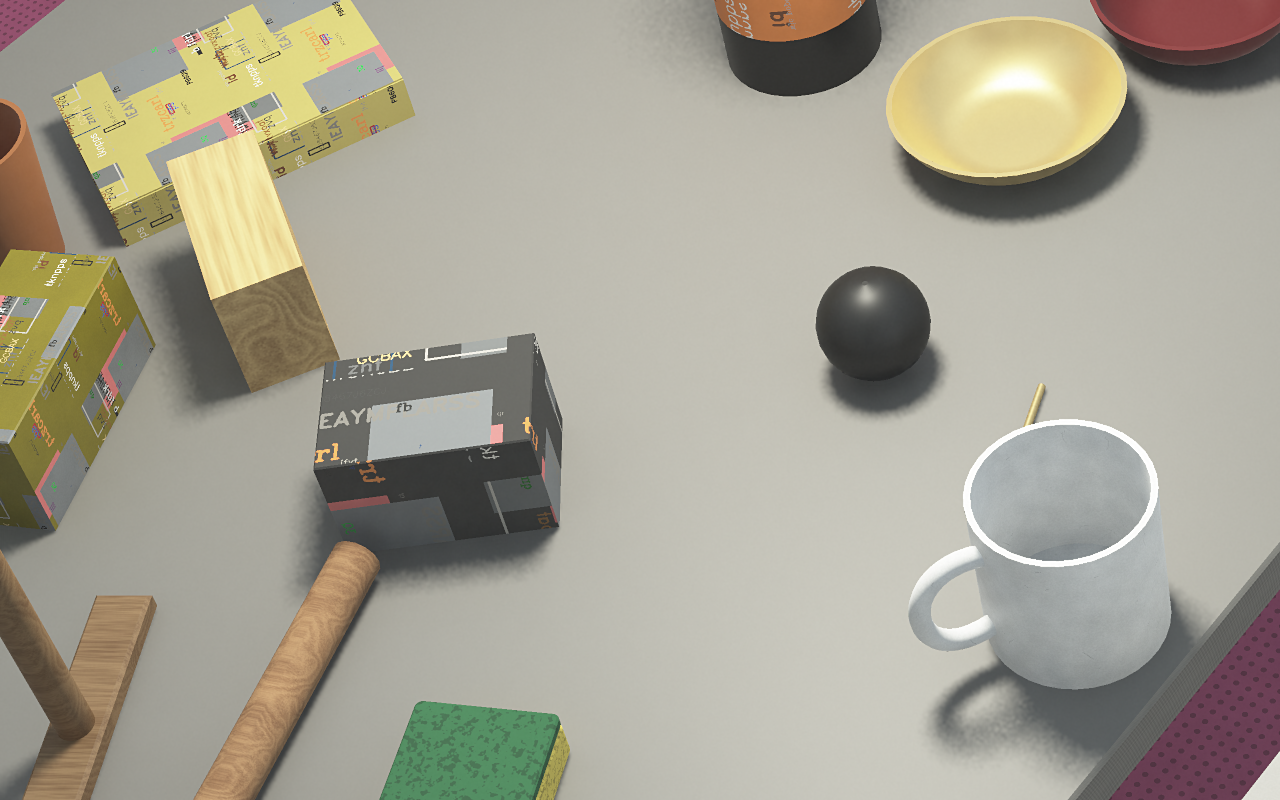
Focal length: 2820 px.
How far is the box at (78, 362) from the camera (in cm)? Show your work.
Real size ~ 12.4 cm
Edges: (78, 254), (78, 488)
Apparent size = 488 - 254 = 234 px
Depth = focal length * real size / apparent size = 2820 * 12.4 / 234 = 149.4 cm
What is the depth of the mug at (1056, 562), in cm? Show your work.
Real size ~ 11.7 cm
Edges: (1019, 674), (1102, 425)
Apparent size = sqrt((1102 - 1019)**2 + (674 - 425)**2) = 262 px
Depth = focal length * real size / apparent size = 2820 * 11.7 / 262 = 125.9 cm
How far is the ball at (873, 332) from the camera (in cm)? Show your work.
Real size ~ 5.6 cm
Edges: (873, 266), (873, 380)
Apparent size = 380 - 266 = 114 px
Depth = focal length * real size / apparent size = 2820 * 5.6 / 114 = 138.5 cm
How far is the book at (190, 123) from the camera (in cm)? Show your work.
Real size ~ 18.1 cm
Edges: (88, 170), (376, 39)
Apparent size = sqrt((376 - 88)**2 + (170 - 39)**2) = 316 px
Depth = focal length * real size / apparent size = 2820 * 18.1 / 316 = 161.5 cm
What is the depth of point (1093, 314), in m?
1.406
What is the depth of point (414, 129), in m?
1.611
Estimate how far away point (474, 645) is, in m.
1.341
